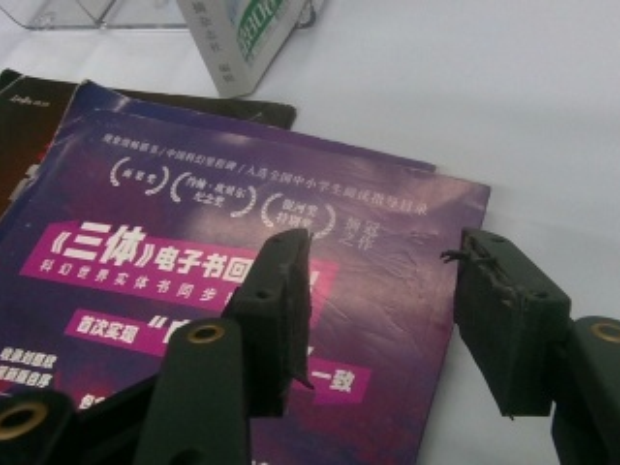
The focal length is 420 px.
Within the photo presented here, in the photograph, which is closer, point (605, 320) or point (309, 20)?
point (605, 320)

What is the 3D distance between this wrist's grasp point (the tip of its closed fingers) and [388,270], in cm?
2.6

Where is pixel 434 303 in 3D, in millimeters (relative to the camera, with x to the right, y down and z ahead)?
(39, 22, 127)

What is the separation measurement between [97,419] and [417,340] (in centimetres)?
8.8

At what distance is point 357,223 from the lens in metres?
0.146

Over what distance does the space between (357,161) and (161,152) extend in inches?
3.45

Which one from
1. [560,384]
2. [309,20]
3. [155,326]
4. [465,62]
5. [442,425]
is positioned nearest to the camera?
[560,384]

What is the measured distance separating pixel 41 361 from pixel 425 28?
21.3 cm

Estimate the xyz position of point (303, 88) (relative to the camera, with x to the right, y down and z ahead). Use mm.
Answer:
(-3, -70, 205)

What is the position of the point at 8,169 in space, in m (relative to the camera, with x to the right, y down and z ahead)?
(-0.165, -0.035, 0.246)

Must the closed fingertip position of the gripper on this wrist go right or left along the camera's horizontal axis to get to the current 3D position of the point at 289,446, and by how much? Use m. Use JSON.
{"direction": "left", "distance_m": 0.024}

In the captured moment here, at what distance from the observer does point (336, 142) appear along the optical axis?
16.9 cm

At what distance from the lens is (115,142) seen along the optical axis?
19.8cm

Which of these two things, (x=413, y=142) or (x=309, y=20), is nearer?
(x=413, y=142)

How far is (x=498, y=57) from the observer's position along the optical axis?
175 millimetres

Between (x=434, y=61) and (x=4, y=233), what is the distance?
213mm

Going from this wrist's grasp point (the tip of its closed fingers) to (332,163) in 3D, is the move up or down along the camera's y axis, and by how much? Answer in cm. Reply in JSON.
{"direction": "up", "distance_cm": 3.5}

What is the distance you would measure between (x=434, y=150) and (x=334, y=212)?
0.052m

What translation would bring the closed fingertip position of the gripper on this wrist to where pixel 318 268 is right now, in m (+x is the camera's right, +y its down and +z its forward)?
(-0.015, 0.003, 0.032)

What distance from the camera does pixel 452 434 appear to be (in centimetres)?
12.3

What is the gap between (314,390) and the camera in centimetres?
12.7

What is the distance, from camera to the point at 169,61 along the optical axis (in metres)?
0.250

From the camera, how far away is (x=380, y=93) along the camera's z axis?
188mm

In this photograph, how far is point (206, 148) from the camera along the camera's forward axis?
180 millimetres

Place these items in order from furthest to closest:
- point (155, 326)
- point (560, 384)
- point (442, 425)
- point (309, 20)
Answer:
point (309, 20) > point (155, 326) > point (442, 425) > point (560, 384)

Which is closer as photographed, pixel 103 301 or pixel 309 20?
pixel 103 301

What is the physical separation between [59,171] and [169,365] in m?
0.172
